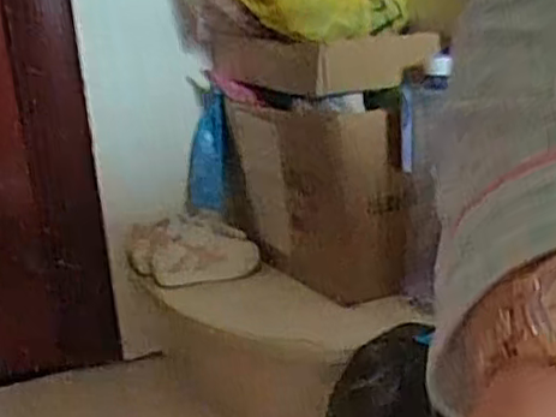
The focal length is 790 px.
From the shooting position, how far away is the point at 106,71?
3.702 feet

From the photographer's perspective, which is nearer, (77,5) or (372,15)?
(372,15)

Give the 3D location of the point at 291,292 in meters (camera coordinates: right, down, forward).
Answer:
(0.017, 0.110, 1.034)

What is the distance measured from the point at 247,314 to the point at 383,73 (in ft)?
1.166

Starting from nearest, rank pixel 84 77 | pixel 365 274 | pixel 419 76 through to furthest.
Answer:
pixel 419 76 → pixel 365 274 → pixel 84 77

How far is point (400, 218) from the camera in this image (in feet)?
3.186

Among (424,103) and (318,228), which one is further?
(318,228)

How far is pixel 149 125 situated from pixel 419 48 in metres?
0.476

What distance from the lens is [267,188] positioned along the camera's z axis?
44.16 inches

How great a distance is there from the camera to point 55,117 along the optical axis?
1.208 m

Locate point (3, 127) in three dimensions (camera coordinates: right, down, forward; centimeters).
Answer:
(-40.4, -11.7, 122.9)

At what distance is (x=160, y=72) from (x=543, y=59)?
0.924 meters

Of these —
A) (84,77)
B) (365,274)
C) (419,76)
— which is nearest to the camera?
(419,76)

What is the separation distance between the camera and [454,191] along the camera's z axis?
0.966 meters

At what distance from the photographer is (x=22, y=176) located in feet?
4.288

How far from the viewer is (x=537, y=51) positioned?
0.708 ft

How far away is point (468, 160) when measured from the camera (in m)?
0.945

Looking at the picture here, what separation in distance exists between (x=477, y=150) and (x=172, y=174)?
0.555m

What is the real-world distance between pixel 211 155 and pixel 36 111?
299 mm

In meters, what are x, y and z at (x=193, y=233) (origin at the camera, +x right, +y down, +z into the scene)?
(-0.108, 0.033, 1.040)

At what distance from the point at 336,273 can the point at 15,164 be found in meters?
0.569

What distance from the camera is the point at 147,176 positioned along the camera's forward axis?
4.340 ft

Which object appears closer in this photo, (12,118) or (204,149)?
(204,149)
